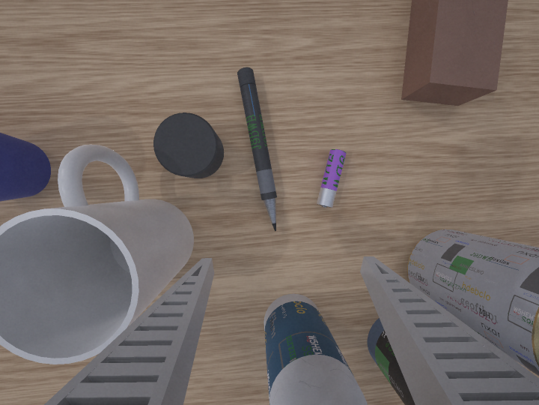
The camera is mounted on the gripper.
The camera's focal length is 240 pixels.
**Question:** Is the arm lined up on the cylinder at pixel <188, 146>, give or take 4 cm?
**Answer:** Nope.

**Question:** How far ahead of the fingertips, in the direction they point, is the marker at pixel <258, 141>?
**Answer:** 11.7 cm.

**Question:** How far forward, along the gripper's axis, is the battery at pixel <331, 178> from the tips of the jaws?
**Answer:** 10.7 cm.

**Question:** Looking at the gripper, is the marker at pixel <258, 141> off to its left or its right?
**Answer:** Left.

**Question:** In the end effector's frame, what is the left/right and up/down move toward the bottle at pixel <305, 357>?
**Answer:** 1.3 cm to the right / 6.9 cm down.

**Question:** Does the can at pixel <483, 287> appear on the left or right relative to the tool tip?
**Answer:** Right.

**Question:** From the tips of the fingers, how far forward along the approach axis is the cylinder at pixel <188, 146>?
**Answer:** 8.8 cm.

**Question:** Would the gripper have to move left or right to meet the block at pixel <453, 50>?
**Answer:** Right.

